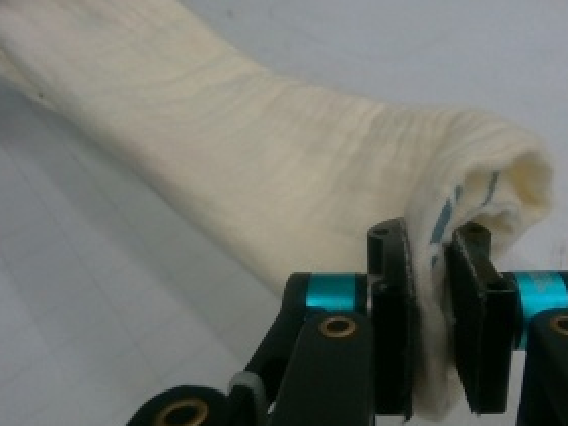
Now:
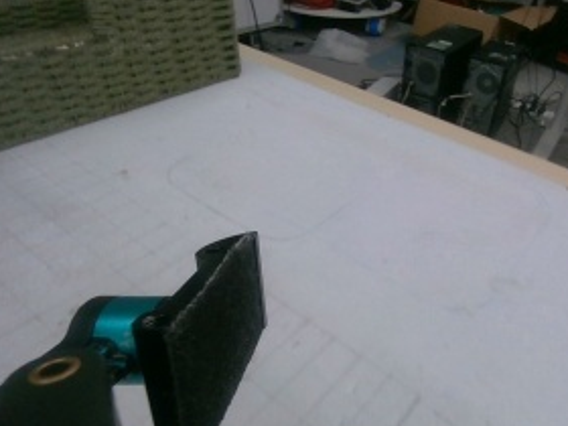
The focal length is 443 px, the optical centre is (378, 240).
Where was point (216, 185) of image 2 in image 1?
[315, 18]
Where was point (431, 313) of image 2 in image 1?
[544, 116]
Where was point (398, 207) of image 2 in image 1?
[510, 30]
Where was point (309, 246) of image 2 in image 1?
[409, 63]
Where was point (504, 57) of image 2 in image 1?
out of view
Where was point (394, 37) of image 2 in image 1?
out of view
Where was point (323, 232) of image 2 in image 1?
[425, 51]
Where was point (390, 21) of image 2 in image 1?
out of view
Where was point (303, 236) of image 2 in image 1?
[403, 55]
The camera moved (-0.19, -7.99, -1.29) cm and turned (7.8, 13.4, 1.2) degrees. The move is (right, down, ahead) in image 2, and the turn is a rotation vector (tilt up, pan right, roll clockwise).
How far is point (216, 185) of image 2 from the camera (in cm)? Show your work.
Match in image 1: (315, 18)
Lens distortion: small
Without the rotation = (315, 18) rotated by (-7.8, -13.4, -1.2) degrees = (206, 81)
Disparity in y = 81 - 185 = -104 px
Pixels from centre = 81 - 240 = -159 px
Depth = (focal length * move down - pixels from centre * move ahead) / disparity = (443 * (-7.99) - (-159) * (-1.29)) / (-104) = (-3539.57 - 205.11) / (-104) = -3744.68 / (-104) = 36.0 cm
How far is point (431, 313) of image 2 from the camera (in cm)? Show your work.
Match in image 1: (544, 116)
Lens distortion: small
Without the rotation = (544, 116) rotated by (-7.8, -13.4, -1.2) degrees = (429, 182)
Disparity in y = 182 - 313 = -131 px
Pixels from centre = 182 - 240 = -58 px
Depth = (focal length * move down - pixels from centre * move ahead) / disparity = (443 * (-7.99) - (-58) * (-1.29)) / (-131) = (-3539.57 - 74.82) / (-131) = -3614.39 / (-131) = 27.6 cm
